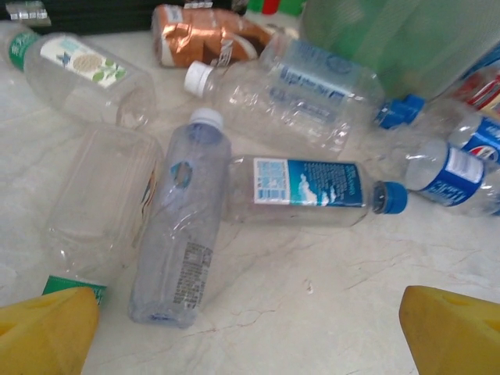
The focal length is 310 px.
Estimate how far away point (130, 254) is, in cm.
22.6
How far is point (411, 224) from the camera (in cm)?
31.0
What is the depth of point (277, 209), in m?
0.246
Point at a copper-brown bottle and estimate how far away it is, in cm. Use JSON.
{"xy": [204, 43], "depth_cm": 30.7}
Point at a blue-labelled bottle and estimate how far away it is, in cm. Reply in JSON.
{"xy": [305, 191], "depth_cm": 24.5}
